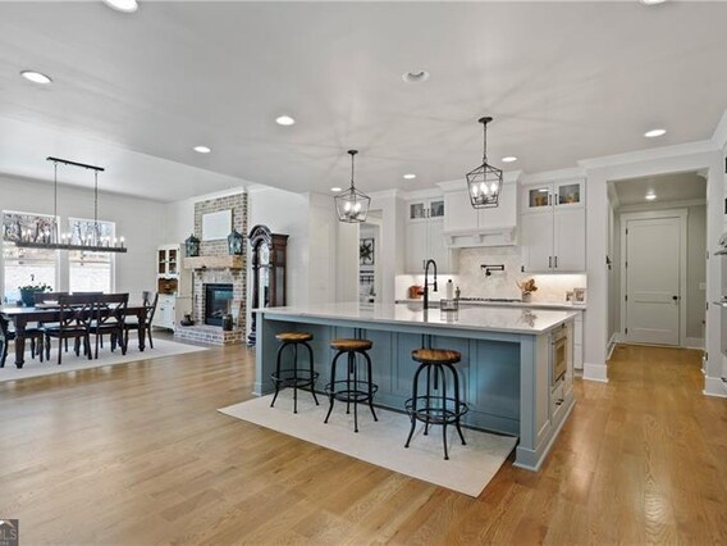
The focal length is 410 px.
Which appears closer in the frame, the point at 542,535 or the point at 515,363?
the point at 542,535

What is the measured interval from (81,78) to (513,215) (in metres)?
5.24

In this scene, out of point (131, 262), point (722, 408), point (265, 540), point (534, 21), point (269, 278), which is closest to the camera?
point (265, 540)

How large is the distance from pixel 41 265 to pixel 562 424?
9146 millimetres

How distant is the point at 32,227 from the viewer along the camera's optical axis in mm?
7561

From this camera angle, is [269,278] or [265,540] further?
[269,278]

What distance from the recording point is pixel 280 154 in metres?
4.96

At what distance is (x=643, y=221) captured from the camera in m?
8.02

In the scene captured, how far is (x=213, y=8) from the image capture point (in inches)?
88.9

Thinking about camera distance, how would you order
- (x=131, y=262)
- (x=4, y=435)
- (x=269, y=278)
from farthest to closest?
(x=131, y=262)
(x=269, y=278)
(x=4, y=435)

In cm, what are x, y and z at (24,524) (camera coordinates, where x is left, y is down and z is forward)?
(169, 126, 197)

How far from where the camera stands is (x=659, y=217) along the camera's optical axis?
7.86 m

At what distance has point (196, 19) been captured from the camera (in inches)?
92.6

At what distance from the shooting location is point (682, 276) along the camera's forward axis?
7.66m

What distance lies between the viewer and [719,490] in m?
2.51

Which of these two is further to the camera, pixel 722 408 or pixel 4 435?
pixel 722 408

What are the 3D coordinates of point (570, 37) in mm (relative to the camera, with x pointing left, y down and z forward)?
(-1273, -1452, 2570)

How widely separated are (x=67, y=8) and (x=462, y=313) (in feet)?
11.7

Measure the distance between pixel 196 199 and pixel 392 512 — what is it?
8336mm

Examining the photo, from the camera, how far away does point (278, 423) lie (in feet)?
11.3

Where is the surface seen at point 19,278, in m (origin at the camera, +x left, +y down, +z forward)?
(6.50, 0.11, 7.45)

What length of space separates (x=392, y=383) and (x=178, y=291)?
21.5 ft

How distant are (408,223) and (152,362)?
4622 millimetres
